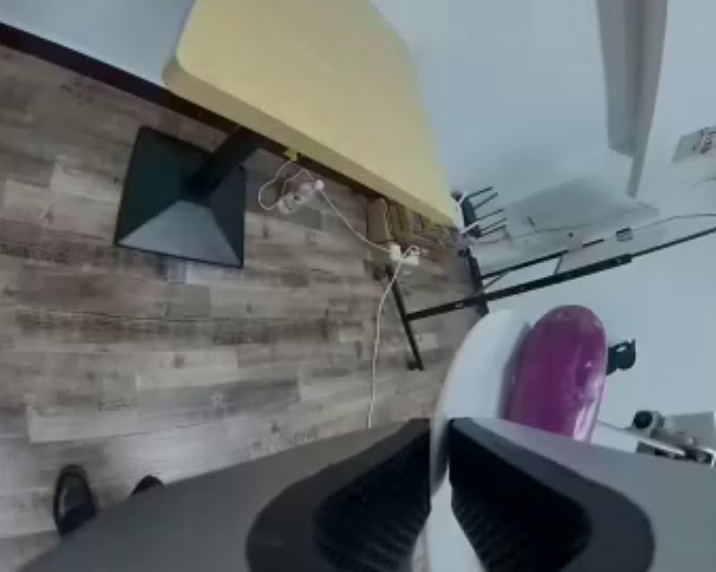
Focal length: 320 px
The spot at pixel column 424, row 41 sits 793mm from the camera.
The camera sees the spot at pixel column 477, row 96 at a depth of 1028mm.
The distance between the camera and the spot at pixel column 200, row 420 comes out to 924mm.
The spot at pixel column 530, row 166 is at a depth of 1544mm.
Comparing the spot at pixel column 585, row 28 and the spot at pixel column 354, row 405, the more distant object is the spot at pixel column 354, row 405.
